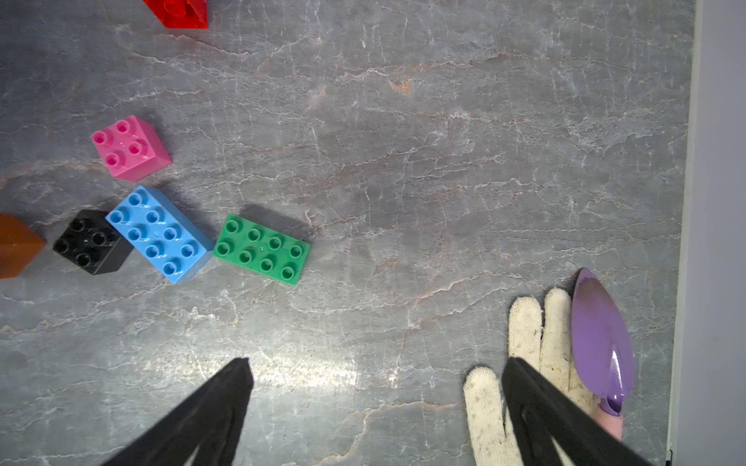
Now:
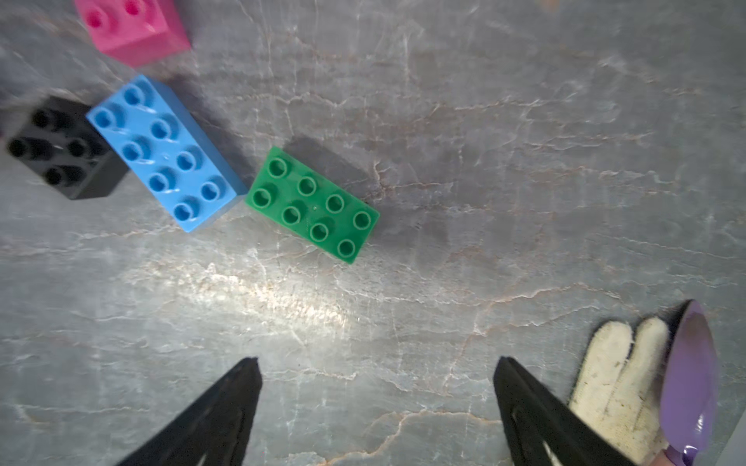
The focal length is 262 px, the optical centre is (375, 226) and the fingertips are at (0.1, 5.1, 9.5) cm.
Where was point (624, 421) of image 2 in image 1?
[559, 384]
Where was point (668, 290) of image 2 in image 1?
[560, 264]
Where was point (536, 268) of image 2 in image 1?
[446, 265]
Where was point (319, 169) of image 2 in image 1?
[266, 223]
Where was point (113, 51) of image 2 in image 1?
[121, 175]
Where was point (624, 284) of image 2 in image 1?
[521, 265]
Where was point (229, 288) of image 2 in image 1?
[209, 324]
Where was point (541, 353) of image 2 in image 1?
[470, 335]
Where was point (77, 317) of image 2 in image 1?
[93, 369]
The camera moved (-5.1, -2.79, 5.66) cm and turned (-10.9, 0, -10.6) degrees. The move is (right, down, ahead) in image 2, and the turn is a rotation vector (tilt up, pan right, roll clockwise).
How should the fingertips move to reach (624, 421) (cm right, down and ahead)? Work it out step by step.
Same point in image 1: (559, 384)
Lens distortion: small
Without the rotation = (559, 384) rotated by (10.9, 0, 10.6) degrees = (516, 350)
Parallax in x = 516 − 624 = -108 px
Pixels from centre = 516 − 375 = 141 px
Depth = (focal length × move right − pixels from centre × move ahead) / parallax = (262 × (-5.1) − 141 × 5.66) / (-108) = (-1336.2 − 798.06) / (-108) = -2134.26 / (-108) = 19.8 cm
Right of the camera ≈ 18.9 cm
Down from the camera ≈ 13.9 cm
Offset = (right, down, depth) − fingertips = (18.9, 13.9, 19.8) − (0.1, 5.1, 9.5) = (18.8, 8.8, 10.3) cm
Between the fingers? no
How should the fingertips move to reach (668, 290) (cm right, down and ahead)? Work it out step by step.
Same point in image 1: (560, 264)
Lens distortion: small
Without the rotation = (560, 264) rotated by (10.9, 0, 10.6) degrees = (551, 247)
Parallax in x = 551 − 668 = -117 px
Pixels from centre = 551 − 375 = 176 px
Depth = (focal length × move right − pixels from centre × move ahead) / parallax = (262 × (-5.1) − 176 × 5.66) / (-117) = (-1336.2 − 996.16) / (-117) = -2332.36 / (-117) = 19.9 cm
Right of the camera ≈ 22.4 cm
Down from the camera ≈ 4.6 cm
Offset = (right, down, depth) − fingertips = (22.4, 4.6, 19.9) − (0.1, 5.1, 9.5) = (22.3, -0.5, 10.4) cm
Between the fingers? no
